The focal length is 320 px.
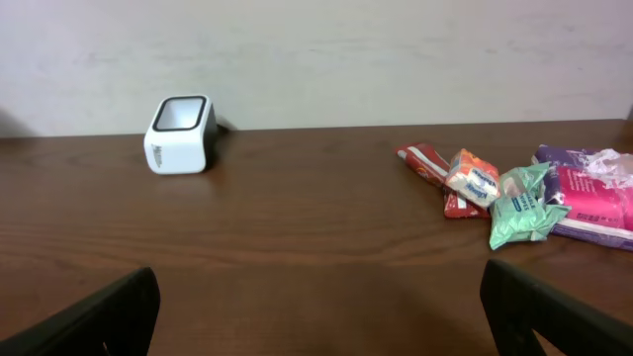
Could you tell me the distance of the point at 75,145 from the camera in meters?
0.597

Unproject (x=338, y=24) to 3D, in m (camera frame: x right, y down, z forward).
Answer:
(0.041, -0.245, 0.515)

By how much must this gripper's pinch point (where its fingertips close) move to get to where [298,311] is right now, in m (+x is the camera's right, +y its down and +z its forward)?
(-0.013, 0.082, 0.184)

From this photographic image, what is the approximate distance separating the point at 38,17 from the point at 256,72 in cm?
35.4

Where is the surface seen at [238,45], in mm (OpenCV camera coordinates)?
(-124, -217, 532)

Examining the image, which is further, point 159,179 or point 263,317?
point 159,179

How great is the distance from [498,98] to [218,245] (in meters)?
0.545

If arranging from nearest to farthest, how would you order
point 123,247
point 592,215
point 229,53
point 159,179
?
point 592,215
point 123,247
point 159,179
point 229,53

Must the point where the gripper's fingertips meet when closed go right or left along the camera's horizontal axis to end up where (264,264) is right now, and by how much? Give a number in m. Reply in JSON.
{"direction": "left", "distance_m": 0.050}

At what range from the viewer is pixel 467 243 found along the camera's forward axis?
0.338 meters

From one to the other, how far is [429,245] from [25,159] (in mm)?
677

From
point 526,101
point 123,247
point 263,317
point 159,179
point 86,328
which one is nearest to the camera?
point 86,328

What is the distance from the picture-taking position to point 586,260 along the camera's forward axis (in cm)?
31.0

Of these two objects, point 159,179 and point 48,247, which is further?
point 159,179

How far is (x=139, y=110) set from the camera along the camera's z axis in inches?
23.36

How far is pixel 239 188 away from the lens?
17.81 inches

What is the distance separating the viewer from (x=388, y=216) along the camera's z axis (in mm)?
384

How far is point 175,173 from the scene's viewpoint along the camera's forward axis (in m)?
0.488

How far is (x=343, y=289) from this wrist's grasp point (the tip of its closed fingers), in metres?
0.215

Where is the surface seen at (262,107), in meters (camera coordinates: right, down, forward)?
(-0.094, -0.128, 0.591)

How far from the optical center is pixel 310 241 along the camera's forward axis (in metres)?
0.354

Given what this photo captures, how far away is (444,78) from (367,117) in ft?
0.489

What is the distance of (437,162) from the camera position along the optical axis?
0.440 metres

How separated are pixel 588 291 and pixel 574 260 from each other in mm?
38

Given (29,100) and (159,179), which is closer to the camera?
(159,179)

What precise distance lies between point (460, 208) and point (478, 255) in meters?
0.064

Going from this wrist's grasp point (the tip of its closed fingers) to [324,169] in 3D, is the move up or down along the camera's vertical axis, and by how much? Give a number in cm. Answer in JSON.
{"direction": "up", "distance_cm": 4.5}
